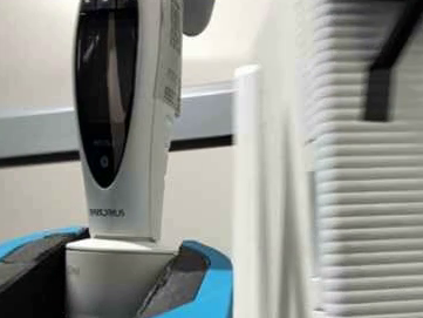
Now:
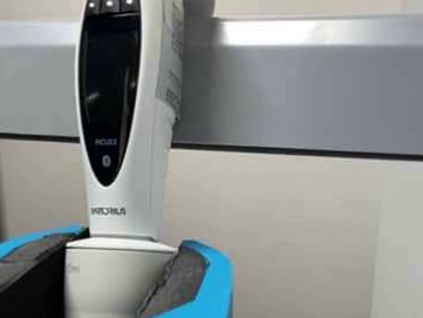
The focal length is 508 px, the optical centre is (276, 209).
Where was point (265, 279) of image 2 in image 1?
out of view
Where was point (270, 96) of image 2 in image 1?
hidden
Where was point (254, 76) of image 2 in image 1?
hidden
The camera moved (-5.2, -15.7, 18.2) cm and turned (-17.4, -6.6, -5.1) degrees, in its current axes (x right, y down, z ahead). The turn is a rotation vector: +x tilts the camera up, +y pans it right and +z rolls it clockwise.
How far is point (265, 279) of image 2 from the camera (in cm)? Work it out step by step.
In image 1: out of view, so can't triangulate
Depth ≈ 85.2 cm
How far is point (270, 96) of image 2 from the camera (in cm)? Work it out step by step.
In image 1: hidden, so can't triangulate
Depth ≈ 19.1 cm
